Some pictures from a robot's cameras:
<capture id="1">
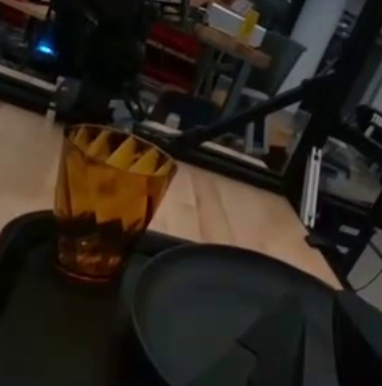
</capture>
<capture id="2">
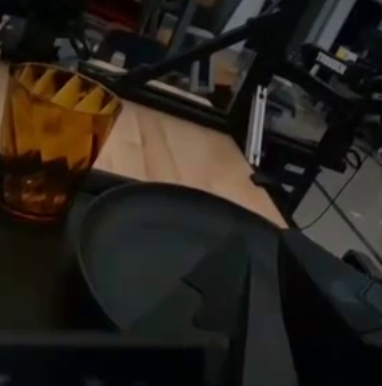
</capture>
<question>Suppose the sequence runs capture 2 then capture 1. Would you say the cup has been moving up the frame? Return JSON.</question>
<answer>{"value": "no"}</answer>
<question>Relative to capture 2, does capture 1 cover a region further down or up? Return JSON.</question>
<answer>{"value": "up"}</answer>
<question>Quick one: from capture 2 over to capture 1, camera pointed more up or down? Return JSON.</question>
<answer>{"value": "up"}</answer>
